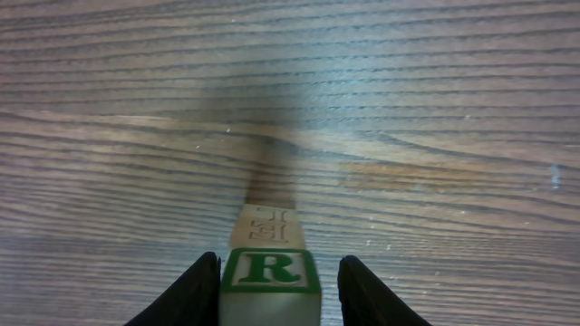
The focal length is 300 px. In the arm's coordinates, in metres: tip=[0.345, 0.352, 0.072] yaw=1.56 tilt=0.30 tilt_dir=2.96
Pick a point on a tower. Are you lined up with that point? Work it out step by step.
Tower: at (269, 225)
Spot straight below the gripper: (286, 269)
Gap right in the image ≈ -0.006 m
Gap up in the image ≈ 0.000 m
Image right, in the arm's axes = (cos(yaw), sin(yaw)) = (cos(1.56), sin(1.56)) = (0.011, 1.000)
Image up, in the arm's axes = (-sin(yaw), cos(yaw)) = (-1.000, 0.011)
Move = gap right · image right + gap up · image up = -0.006 · (0.011, 1.000) + 0.000 · (-1.000, 0.011) = (0.000, -0.006) m
Target = tip + move = (0.345, 0.352) + (0.000, -0.006) = (0.345, 0.346) m
Distance to move = √(0.000² + (-0.006)²) = 0.006 m
Lined up (within 0.02 m)? 0.006 < 0.02, so yes
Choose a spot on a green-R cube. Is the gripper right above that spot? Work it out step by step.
Green-R cube: at (269, 270)
Spot straight below the gripper: (286, 269)
Gap right in the image ≈ -0.005 m
Gap up in the image ≈ 0.000 m
Image right, in the arm's axes = (cos(yaw), sin(yaw)) = (cos(1.56), sin(1.56)) = (0.011, 1.000)
Image up, in the arm's axes = (-sin(yaw), cos(yaw)) = (-1.000, 0.011)
Move = gap right · image right + gap up · image up = -0.005 · (0.011, 1.000) + 0.000 · (-1.000, 0.011) = (0.000, -0.005) m
Target = tip + move = (0.345, 0.352) + (0.000, -0.005) = (0.345, 0.347) m
Distance to move = √(0.000² + (-0.005)²) = 0.005 m
Lined up (within 0.02 m)? 0.005 < 0.02, so yes
